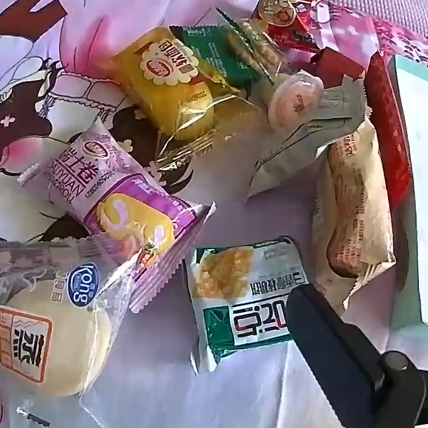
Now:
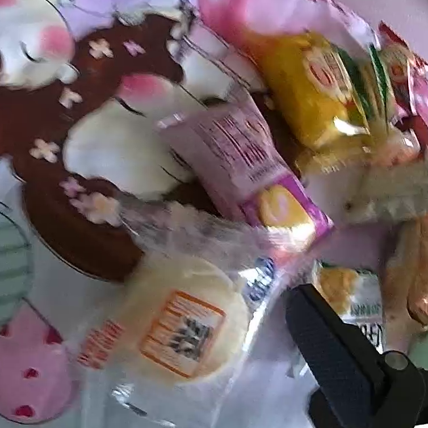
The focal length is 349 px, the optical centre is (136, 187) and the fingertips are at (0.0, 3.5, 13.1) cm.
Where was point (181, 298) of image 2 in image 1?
[6, 314]
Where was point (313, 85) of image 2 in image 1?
[152, 82]
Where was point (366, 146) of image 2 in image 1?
[249, 109]
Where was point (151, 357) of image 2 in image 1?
[11, 368]
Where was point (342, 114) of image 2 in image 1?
[196, 94]
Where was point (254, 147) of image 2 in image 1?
[86, 167]
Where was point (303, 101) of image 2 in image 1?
[152, 100]
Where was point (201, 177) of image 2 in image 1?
[66, 209]
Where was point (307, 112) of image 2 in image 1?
[159, 108]
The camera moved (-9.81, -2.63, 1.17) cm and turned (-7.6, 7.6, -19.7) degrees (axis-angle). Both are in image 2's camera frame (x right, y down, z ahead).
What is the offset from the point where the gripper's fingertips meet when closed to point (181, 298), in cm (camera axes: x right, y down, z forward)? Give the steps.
In image 1: (6, 314)
Lens distortion: too large to triangulate
Depth by eye ≈ 11.8 cm
Right of the camera ≈ 1.6 cm
Down from the camera ≈ 3.9 cm
Offset = (right, down, depth) - fingertips = (1.6, 3.9, 11.8) - (0.0, 3.5, 13.1) = (1.6, 0.4, -1.3) cm
Is that point where the fingertips would close? yes
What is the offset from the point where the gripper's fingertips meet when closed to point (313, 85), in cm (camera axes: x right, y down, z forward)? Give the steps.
In image 1: (152, 82)
Lens distortion: too large to triangulate
Depth by eye ≈ 18.6 cm
Right of the camera ≈ 10.7 cm
Down from the camera ≈ -6.2 cm
Offset = (right, down, depth) - fingertips = (10.7, -6.2, 18.6) - (0.0, 3.5, 13.1) = (10.7, -9.7, 5.5) cm
Is that point where the fingertips would close? no
